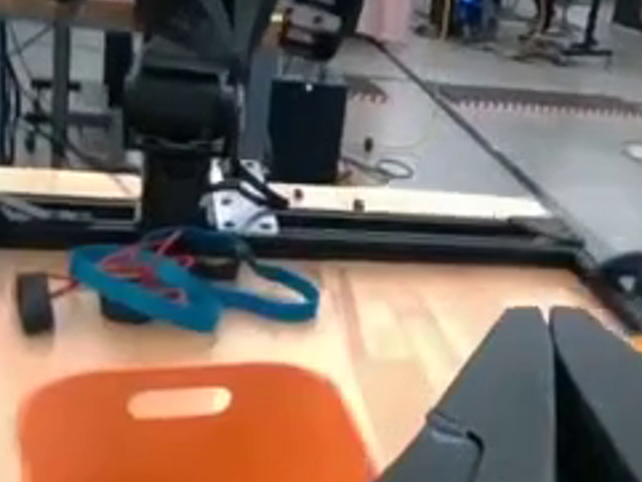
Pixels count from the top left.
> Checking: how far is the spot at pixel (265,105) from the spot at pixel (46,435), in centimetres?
218
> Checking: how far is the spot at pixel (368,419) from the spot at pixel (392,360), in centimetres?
8
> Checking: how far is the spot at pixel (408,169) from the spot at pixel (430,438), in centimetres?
364
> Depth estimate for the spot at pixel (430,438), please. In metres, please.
0.07
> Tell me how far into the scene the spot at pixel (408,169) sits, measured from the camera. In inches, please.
145
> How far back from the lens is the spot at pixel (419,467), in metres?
0.07
